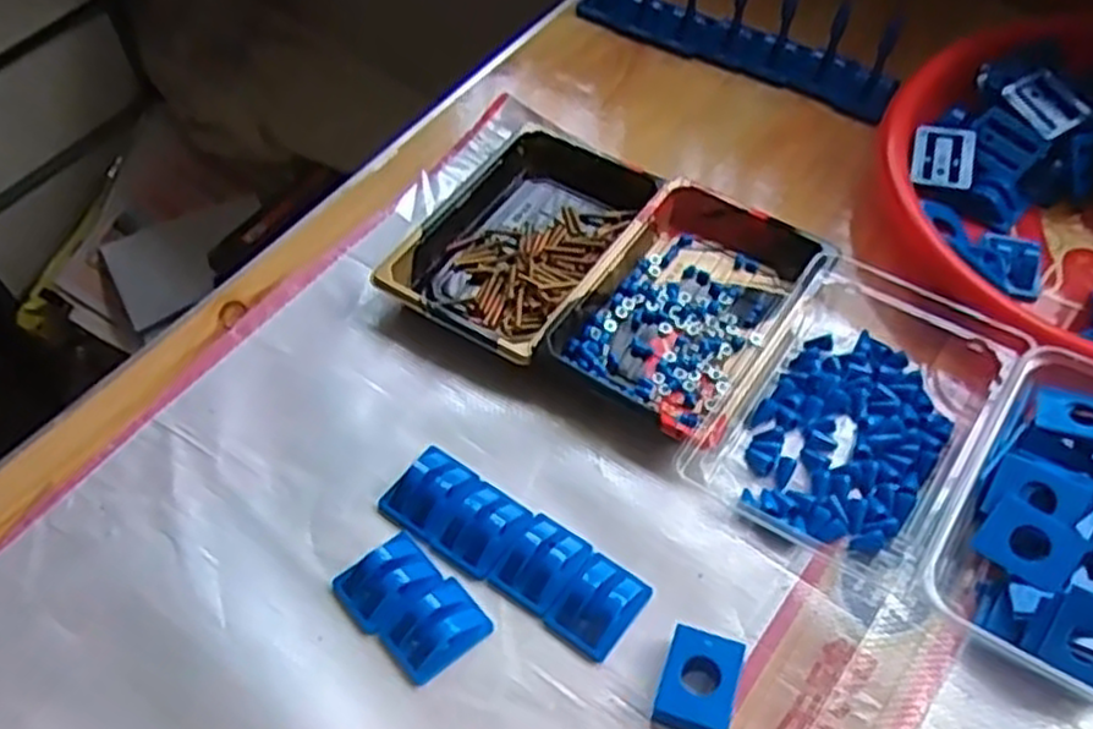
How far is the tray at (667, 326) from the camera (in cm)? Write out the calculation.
Endpoints: (742, 207), (617, 398)
True size ≈ 12.7 cm
Size in pixels = √((742 - 617)² + (398 - 207)²) = 228 px
Focal length ≈ 870 px
Depth = focal length · true size / size in pixels = 870 · 12.7 / 228 = 48.5 cm
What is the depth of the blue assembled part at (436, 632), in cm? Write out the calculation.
Endpoints: (391, 656), (471, 596)
True size ≈ 4.6 cm
Size in pixels = √((471 - 391)² + (656 - 596)²) = 100 px
Depth = focal length · true size / size in pixels = 870 · 4.6 / 100 = 40.0 cm
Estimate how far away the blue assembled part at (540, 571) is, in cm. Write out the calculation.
Endpoints: (565, 528), (511, 600)
True size ≈ 4.3 cm
Size in pixels = √((565 - 511)² + (600 - 528)²) = 90 px
Depth = focal length · true size / size in pixels = 870 · 4.3 / 90 = 41.6 cm
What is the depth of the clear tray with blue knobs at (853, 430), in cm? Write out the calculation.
Endpoints: (944, 300), (772, 534)
True size ≈ 15.0 cm
Size in pixels = √((944 - 772)² + (534 - 300)²) = 290 px
Depth = focal length · true size / size in pixels = 870 · 15.0 / 290 = 45.0 cm
